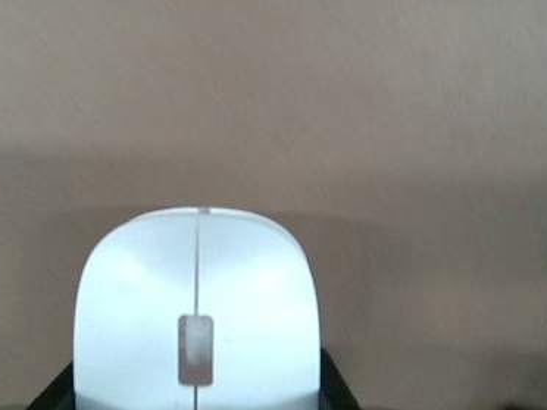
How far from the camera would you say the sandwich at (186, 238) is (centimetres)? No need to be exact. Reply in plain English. I can't spot any sandwich.
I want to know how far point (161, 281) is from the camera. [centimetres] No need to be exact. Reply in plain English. Point (161, 281) appears at a camera distance of 12 centimetres.
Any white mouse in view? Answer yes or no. yes
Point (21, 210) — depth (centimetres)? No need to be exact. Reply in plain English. The photo places point (21, 210) at a depth of 17 centimetres.
